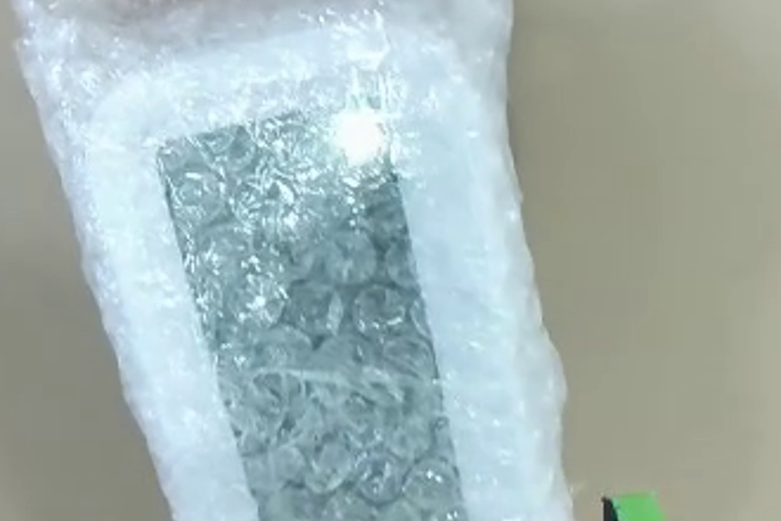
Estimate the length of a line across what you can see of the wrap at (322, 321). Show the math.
True span ≈ 7.6 cm
Edge pixels: (118, 350), (532, 293)
Span in pixels = √((532 - 118)² + (350 - 293)²) = 418 px
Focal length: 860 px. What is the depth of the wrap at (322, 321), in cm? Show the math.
Depth = focal length · true span / span in pixels = 860 · 7.6 / 418 = 15.6 cm
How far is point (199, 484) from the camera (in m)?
0.16
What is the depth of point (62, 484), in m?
0.23
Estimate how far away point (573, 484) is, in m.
0.22
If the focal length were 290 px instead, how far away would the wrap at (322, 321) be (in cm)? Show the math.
Depth = focal length · true span / span in pixels = 290 · 7.6 / 418 = 5.3 cm
